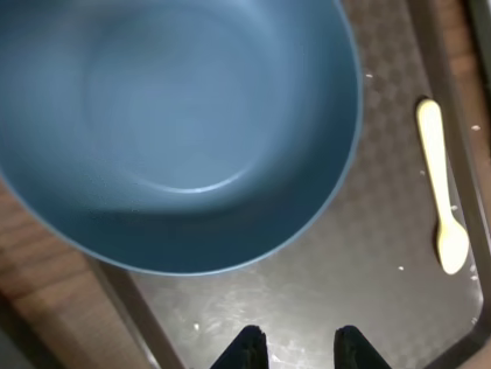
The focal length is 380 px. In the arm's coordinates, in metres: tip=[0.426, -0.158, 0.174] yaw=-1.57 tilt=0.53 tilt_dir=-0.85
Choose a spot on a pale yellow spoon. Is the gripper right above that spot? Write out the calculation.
Pale yellow spoon: pixel (453, 243)
Where the gripper would land: (194, 235)
Gap right in the picture ≈ 0.231 m
Gap up in the picture ≈ -0.023 m
Picture right, in the arm's axes = (cos(yaw), sin(yaw)) = (cos(-1.57), sin(-1.57)) = (0.001, -1.000)
Picture up, in the arm's axes = (-sin(yaw), cos(yaw)) = (1.000, 0.001)
Move = gap right × picture right + gap up × picture up = 0.231 × (0.001, -1.000) + (-0.023) × (1.000, 0.001) = (-0.023, -0.231) m
New position = tip + move = (0.426, -0.158) + (-0.023, -0.231) = (0.403, -0.389) m
Length of the move = √((-0.023)² + (-0.231)²) = 0.232 m
Lined up (within 0.02 m)? 0.232 ≥ 0.02, so no
